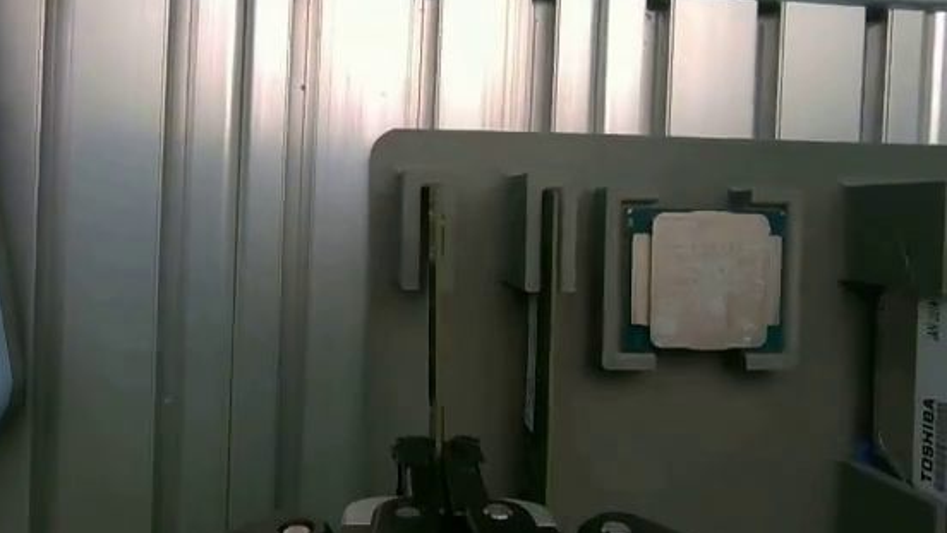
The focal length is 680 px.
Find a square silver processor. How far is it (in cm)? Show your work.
Position in the image: (709, 266)
Opposite edges: (632, 280), (779, 280)
Span in the image = 779 - 632 = 147 px
Real span ≈ 4.9 cm
Distance = focal length * real span / span in the image = 680 * 4.9 / 147 = 22.7 cm
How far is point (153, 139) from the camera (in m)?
0.221
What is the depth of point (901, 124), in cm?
23.8
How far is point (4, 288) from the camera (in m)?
0.199
